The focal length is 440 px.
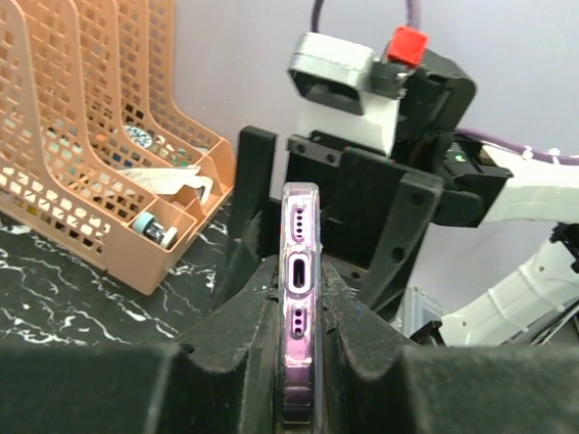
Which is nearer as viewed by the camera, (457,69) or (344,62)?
(344,62)

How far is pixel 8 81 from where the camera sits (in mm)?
496

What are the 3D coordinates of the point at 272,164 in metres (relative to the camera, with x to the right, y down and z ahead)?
(-0.010, -0.032, 0.268)

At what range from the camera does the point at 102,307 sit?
1.828 feet

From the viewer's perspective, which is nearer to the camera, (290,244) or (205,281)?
(290,244)

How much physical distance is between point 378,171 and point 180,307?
43.7 centimetres

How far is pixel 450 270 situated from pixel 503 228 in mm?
135

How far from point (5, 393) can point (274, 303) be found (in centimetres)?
7.3

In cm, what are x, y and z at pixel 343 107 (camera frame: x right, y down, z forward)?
(3.1, -6.2, 25.0)

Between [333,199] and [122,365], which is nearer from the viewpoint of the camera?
[122,365]

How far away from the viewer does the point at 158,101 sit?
32.07 inches

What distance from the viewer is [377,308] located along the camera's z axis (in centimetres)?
25.5

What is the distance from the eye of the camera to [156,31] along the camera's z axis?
753 millimetres

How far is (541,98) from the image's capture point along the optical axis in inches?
26.30

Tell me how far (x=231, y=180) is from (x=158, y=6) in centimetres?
31.9

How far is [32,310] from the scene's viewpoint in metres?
0.513

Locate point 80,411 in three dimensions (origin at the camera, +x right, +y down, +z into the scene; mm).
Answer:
(-15, 14, 31)

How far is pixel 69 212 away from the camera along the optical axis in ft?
1.863

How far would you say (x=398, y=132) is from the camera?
0.310 m

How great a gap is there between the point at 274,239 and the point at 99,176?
16.85 inches

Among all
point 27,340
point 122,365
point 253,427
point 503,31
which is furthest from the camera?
point 503,31

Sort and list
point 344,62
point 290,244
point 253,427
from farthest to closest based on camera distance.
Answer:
point 344,62, point 290,244, point 253,427

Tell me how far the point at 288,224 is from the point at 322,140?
151 millimetres
